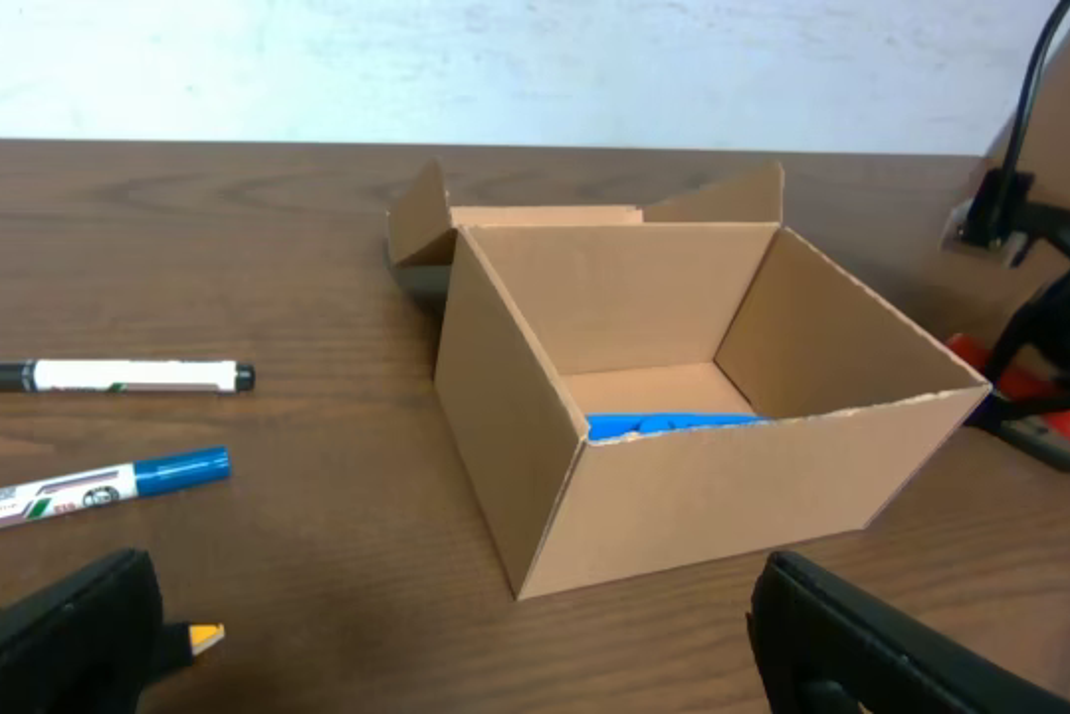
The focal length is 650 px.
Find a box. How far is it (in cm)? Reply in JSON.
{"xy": [668, 306], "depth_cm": 37.1}
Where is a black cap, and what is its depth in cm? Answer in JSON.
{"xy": [244, 373], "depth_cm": 32.8}
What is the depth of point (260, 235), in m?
0.458
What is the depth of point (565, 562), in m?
0.254
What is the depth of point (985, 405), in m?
0.394
